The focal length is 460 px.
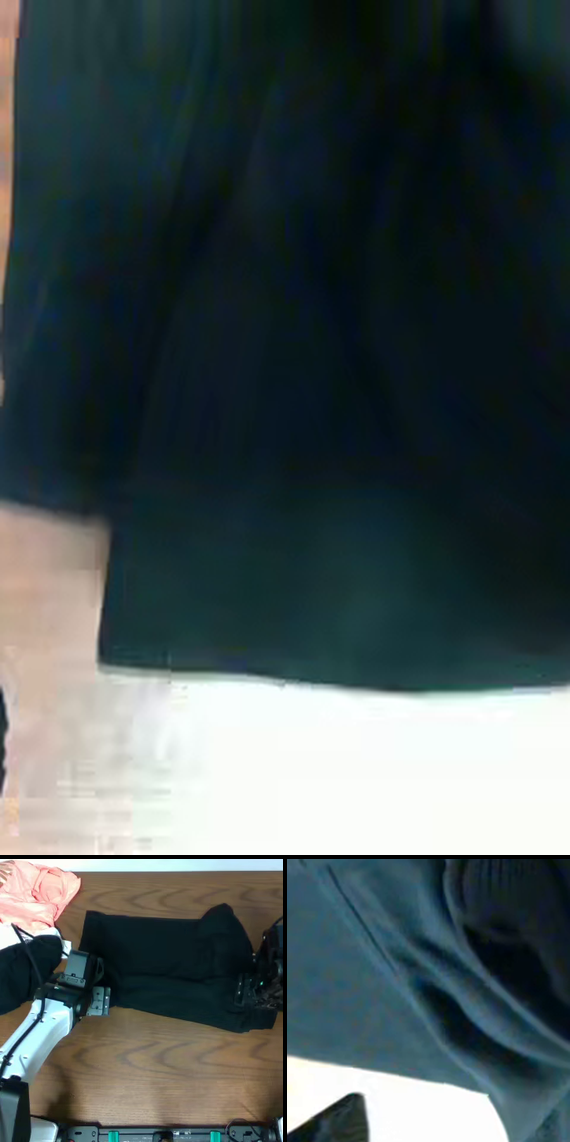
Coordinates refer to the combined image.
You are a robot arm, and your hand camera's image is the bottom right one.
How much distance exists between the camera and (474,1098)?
8.05 inches

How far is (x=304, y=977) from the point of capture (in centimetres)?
20.4

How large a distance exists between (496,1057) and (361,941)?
71mm

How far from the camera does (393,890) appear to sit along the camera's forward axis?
0.17 metres

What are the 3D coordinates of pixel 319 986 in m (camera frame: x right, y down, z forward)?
(-0.043, -0.006, 0.203)

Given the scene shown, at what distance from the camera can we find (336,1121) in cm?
8.6

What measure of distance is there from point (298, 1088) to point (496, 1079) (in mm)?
115

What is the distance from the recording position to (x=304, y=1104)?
239mm

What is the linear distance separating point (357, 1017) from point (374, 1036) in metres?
0.01

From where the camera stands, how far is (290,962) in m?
0.20

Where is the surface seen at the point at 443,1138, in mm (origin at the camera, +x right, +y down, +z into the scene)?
(8, 64, 220)

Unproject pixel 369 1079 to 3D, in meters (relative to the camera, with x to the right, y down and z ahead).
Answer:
(-0.025, 0.035, 0.219)

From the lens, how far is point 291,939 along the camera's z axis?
199 mm

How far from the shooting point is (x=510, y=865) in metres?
0.10

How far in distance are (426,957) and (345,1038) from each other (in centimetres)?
6.4

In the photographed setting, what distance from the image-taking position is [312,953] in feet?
0.65

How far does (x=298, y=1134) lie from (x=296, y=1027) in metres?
0.14
